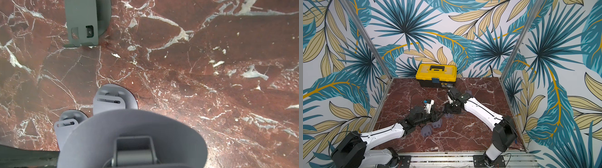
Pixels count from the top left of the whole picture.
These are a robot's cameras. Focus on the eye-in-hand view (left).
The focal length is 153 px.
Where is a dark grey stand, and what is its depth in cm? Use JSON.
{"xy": [85, 12], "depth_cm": 22.4}
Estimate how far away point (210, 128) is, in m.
0.21
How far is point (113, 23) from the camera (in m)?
0.23
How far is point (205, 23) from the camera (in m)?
0.19
